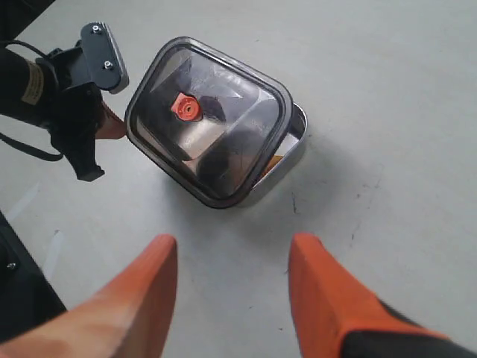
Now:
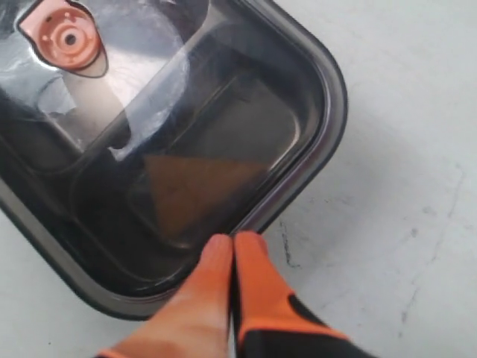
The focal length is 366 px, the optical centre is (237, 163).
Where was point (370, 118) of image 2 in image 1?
[338, 144]
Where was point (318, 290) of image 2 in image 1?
[309, 224]
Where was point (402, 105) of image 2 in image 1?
[353, 138]
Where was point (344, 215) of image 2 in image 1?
[324, 188]
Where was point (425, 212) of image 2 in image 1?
[363, 186]
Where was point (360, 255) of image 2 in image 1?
[331, 207]
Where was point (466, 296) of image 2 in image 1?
[385, 225]
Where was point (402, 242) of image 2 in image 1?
[352, 200]
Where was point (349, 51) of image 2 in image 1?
[328, 116]
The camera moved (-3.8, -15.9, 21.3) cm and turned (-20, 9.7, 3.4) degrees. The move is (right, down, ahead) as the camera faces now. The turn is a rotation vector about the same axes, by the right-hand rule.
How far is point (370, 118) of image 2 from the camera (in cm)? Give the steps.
Match in image 1: (338, 144)
Lens distortion: small
Corrected for the turn = (338, 144) rotated by (20, -9.7, -3.4) degrees = (274, 6)
Parallax in y = 6 - 118 = -112 px
Pixels from centre = 6 - 163 = -157 px
Depth = (focal length · move down - pixels from centre · move ahead) / parallax = (366 · (-15.9) - (-157) · 21.3) / (-112) = (-5819.4 - (-3344.1)) / (-112) = -2475.3 / (-112) = 22.1 cm
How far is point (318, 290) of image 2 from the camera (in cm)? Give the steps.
Match in image 1: (309, 224)
Lens distortion: small
Corrected for the turn = (309, 224) rotated by (20, -9.7, -3.4) degrees = (245, 92)
Parallax in y = 92 - 290 = -198 px
Pixels from centre = 92 - 163 = -71 px
Depth = (focal length · move down - pixels from centre · move ahead) / parallax = (366 · (-15.9) - (-71) · 21.3) / (-198) = (-5819.4 - (-1512.3)) / (-198) = -4307.1 / (-198) = 21.8 cm
